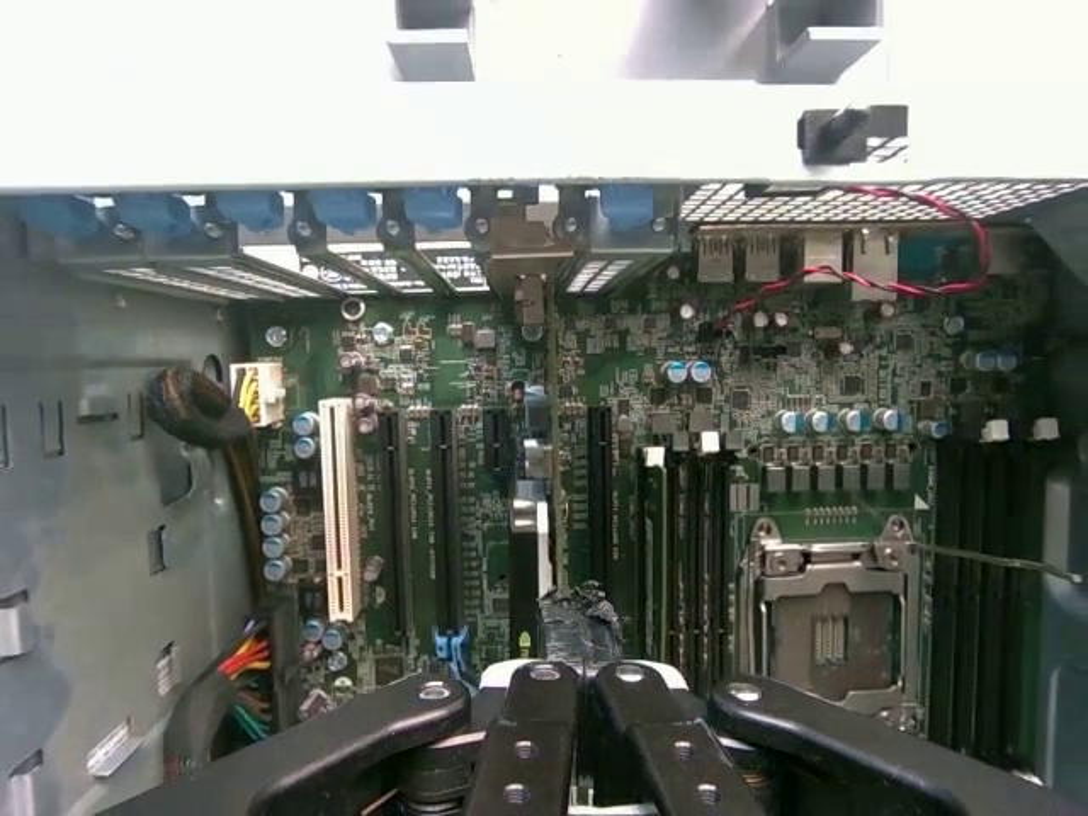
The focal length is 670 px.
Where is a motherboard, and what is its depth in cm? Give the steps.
Location: (663, 449)
Edge pixels: (263, 472), (937, 491)
Size in pixels = sqrt((937 - 263)^2 + (491 - 472)^2) = 674 px
True size ≈ 27.4 cm
Distance from the camera = focal length * true size / size in pixels = 670 * 27.4 / 674 = 27.2 cm
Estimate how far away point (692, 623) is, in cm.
27.2
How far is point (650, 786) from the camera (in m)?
0.078
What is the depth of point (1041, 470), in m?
0.271
